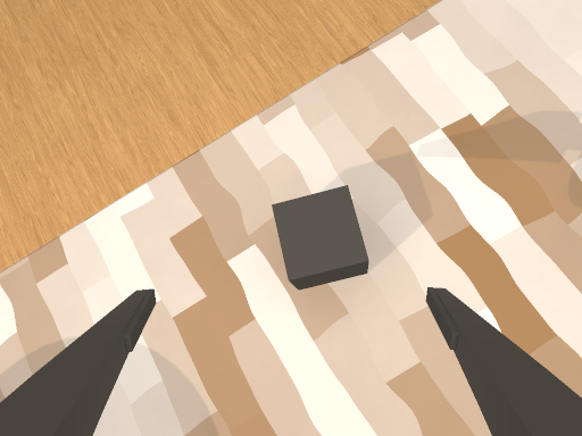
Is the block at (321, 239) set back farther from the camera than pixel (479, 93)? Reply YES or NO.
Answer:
NO
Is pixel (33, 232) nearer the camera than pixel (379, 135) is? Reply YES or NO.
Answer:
NO
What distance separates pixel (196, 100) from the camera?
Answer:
The camera is 131.3 cm from pixel (196, 100).
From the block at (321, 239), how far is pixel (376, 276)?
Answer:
It's about 4.9 cm.
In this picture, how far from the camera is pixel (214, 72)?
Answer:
Its depth is about 133.1 cm.
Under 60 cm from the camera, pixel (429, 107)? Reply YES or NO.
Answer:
YES
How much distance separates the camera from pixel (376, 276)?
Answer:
It's 24.1 cm away.
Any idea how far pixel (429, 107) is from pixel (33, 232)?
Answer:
130.0 cm
